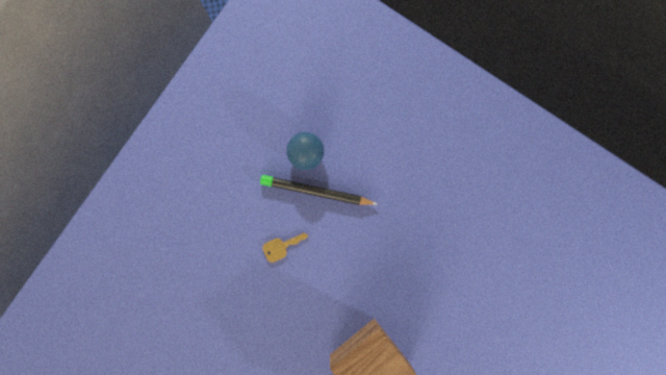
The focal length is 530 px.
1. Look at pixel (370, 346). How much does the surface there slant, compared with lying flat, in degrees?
About 0 degrees.
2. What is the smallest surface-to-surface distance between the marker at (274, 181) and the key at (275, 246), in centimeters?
About 4.4 centimetres.
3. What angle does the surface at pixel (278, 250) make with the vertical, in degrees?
About 90 degrees.
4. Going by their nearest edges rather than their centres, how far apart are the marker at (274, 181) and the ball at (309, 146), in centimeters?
About 1.7 centimetres.
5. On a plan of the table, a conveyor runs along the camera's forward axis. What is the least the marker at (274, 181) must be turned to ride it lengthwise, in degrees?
About 81 degrees.
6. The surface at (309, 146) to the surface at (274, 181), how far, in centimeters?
About 6.3 centimetres.
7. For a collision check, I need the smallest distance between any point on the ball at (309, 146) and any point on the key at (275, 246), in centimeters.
About 7.3 centimetres.
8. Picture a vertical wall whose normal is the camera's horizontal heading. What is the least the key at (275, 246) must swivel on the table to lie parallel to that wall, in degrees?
About 25 degrees.
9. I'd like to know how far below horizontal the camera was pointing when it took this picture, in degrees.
About 85 degrees.
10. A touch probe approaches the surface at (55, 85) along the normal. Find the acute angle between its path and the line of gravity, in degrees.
About 90 degrees.
